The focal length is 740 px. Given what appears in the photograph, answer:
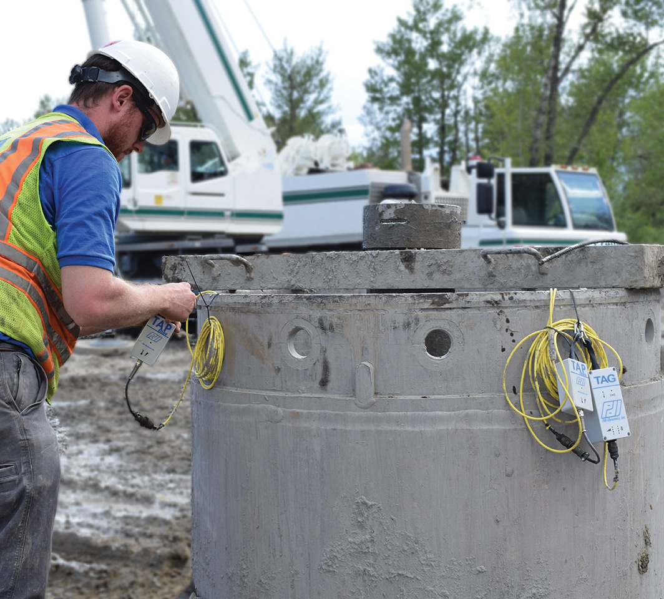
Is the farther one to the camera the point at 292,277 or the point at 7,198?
the point at 292,277

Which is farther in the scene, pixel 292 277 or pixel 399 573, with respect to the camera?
pixel 292 277

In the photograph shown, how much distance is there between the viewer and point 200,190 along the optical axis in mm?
12133

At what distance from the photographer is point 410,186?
12.8 m

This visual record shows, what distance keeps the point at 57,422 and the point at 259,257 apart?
0.96 m

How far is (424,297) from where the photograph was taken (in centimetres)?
219

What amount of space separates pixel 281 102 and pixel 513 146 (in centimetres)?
1033

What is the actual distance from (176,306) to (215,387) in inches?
14.7

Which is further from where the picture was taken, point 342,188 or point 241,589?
point 342,188

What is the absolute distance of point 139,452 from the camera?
19.7ft

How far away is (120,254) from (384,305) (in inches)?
437

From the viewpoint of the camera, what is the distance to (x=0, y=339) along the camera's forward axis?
200 cm

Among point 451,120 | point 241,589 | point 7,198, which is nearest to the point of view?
point 7,198

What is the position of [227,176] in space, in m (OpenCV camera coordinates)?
(-1.75, -2.07, 12.47)

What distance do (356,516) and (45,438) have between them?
911 mm

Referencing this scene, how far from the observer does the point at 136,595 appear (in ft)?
12.4

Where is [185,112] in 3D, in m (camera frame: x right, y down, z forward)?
(-3.97, -5.05, 20.12)

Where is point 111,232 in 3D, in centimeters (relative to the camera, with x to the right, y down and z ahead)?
(-60, -18, 204)

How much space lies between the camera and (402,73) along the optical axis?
31.2 metres

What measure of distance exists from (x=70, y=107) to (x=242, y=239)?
10999 millimetres

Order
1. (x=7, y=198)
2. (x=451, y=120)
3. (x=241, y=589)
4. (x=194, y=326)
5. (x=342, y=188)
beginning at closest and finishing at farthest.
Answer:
(x=7, y=198) → (x=241, y=589) → (x=194, y=326) → (x=342, y=188) → (x=451, y=120)

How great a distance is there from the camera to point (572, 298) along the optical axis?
7.24 ft

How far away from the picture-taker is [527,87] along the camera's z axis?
20.8 metres
